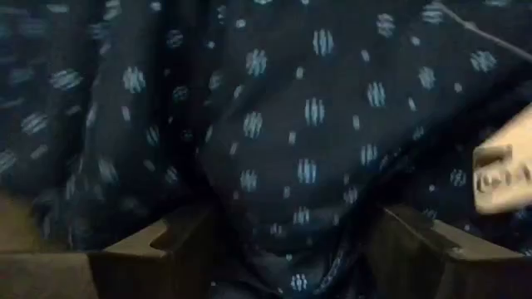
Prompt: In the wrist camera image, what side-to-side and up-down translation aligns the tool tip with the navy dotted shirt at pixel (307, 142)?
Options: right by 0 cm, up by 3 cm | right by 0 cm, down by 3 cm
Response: right by 0 cm, up by 3 cm

